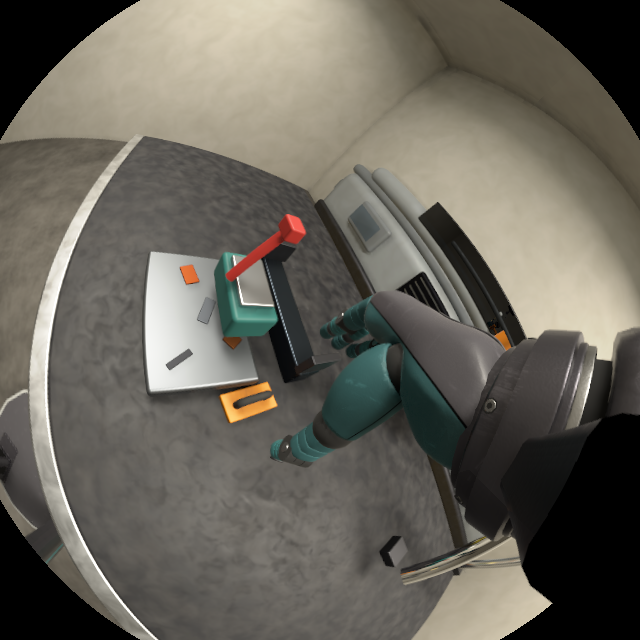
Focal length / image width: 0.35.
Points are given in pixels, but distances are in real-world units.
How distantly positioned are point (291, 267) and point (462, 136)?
9.238 feet

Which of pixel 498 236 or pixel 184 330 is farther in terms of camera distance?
pixel 498 236

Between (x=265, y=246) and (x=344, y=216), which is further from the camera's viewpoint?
(x=344, y=216)

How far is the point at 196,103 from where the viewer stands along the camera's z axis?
1407 mm

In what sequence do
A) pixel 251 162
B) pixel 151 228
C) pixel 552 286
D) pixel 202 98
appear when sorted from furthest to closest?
pixel 251 162
pixel 202 98
pixel 552 286
pixel 151 228

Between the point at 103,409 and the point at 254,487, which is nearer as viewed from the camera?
the point at 103,409

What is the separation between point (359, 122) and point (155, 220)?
3.517 metres

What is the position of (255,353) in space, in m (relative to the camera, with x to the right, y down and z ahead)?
(-0.129, 0.067, 0.427)

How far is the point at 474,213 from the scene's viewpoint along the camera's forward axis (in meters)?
1.665

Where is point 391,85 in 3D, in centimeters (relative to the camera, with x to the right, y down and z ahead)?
(103.3, -338.7, 176.5)

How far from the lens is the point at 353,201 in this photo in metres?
2.512

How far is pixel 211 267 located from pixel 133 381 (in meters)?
0.274

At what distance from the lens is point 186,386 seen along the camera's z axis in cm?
28.0

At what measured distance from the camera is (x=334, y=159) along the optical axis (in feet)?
9.646

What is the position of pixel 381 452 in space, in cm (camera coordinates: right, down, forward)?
(16.4, 35.2, 50.0)

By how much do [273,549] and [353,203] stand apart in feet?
9.823

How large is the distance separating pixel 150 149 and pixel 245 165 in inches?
18.33

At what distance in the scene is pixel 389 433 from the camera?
0.558m

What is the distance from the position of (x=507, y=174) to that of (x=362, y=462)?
8.907 ft

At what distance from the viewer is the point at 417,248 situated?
2036mm

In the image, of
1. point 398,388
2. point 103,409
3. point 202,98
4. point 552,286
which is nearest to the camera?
point 398,388

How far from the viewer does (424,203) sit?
2.050 meters

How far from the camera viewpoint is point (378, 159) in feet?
7.956
